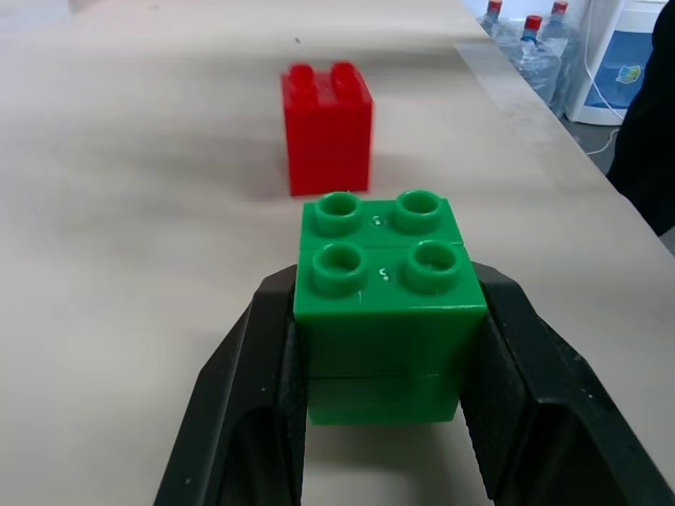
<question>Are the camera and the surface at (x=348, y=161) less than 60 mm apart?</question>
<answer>Nope.</answer>
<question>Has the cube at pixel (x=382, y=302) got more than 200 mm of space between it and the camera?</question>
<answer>Nope.</answer>
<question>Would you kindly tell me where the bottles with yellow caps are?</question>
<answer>The bottles' caps are red; they're at the top right.</answer>
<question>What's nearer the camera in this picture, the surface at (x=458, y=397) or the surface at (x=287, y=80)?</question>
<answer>The surface at (x=458, y=397) is the nearer one.</answer>
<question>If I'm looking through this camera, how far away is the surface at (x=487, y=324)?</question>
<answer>Somewhere near 70 mm.</answer>
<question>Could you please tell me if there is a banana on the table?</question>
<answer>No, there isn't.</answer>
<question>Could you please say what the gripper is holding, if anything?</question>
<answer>A green toy block with studs.</answer>
